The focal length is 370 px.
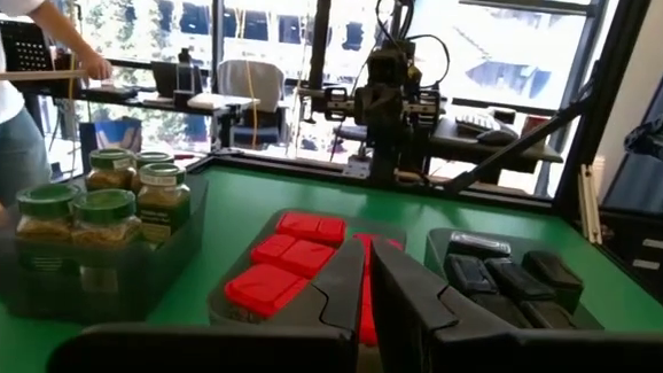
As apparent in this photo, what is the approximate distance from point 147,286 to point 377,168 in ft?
1.680

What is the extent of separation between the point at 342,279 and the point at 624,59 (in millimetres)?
773

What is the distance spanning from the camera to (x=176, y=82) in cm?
222.5

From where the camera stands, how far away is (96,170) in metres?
0.411

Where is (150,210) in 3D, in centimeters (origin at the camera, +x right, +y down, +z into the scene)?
(-19.0, 2.5, 38.9)

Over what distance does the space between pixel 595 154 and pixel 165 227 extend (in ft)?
2.399

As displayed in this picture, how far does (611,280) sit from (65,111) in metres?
3.675

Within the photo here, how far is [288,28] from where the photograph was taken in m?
2.880

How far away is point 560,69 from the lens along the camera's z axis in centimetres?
270.0

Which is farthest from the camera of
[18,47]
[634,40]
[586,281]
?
[18,47]

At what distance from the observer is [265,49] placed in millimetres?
2928

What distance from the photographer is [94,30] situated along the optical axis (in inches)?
111.76

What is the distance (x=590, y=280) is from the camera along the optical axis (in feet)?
1.615

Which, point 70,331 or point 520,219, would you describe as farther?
point 520,219

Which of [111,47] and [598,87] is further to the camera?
[111,47]

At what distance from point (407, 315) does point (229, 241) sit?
45.7cm

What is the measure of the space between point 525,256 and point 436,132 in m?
0.806

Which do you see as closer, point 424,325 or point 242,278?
point 424,325

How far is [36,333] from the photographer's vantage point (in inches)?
12.31

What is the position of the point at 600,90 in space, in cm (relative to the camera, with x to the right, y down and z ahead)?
(46.9, -16.8, 64.3)

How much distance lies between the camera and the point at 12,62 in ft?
6.751

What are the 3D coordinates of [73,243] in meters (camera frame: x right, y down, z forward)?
(-0.210, 0.047, 0.300)

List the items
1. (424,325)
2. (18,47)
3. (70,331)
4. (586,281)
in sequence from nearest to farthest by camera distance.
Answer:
(424,325) → (70,331) → (586,281) → (18,47)
